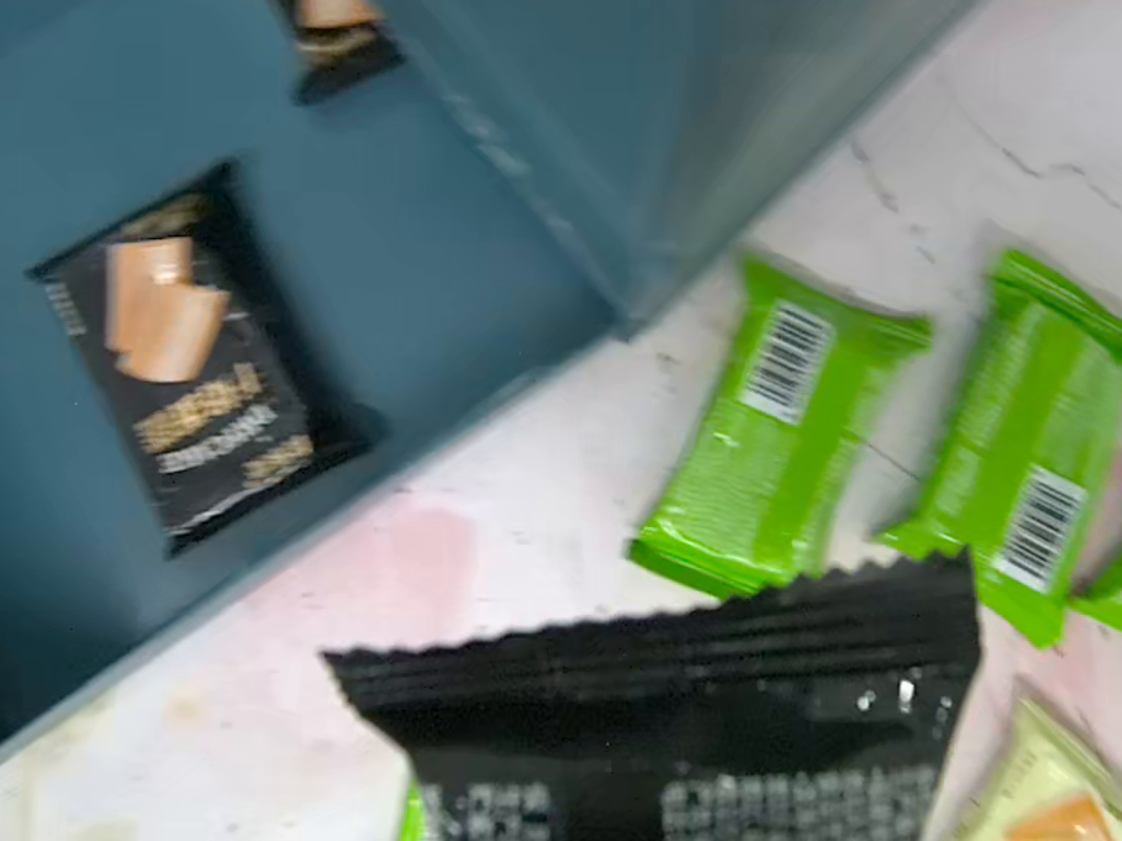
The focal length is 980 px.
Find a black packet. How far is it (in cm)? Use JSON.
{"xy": [232, 419], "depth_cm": 23.2}
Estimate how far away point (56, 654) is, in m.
0.25
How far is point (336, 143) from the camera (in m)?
0.25
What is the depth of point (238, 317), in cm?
23.2
